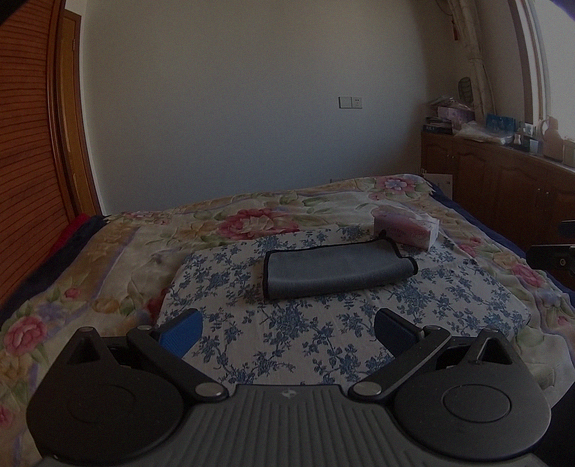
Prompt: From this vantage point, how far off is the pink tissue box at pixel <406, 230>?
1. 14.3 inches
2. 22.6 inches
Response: 2

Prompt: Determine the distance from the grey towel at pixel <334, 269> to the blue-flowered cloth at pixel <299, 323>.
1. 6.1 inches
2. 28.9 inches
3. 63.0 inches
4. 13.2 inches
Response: 1

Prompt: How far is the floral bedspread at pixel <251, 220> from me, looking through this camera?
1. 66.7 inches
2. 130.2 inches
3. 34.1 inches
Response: 3

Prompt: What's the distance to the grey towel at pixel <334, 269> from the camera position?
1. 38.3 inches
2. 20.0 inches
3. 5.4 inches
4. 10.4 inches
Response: 2

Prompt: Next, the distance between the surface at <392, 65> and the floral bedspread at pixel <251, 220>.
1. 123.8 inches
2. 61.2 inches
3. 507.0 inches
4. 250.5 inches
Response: 2

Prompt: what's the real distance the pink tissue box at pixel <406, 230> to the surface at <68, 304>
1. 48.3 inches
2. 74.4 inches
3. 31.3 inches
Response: 3

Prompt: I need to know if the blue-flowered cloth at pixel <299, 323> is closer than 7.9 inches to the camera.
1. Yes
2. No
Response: 2

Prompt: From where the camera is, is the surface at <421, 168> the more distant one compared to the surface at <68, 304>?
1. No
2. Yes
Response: 2

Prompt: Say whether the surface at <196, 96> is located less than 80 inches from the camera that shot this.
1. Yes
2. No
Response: 1

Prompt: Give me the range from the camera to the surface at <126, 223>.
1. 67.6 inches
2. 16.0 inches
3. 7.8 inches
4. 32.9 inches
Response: 4

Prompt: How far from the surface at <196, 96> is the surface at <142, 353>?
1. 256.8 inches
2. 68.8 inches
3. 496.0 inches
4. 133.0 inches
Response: 2

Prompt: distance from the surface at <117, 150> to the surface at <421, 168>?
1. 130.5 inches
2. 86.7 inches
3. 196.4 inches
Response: 2

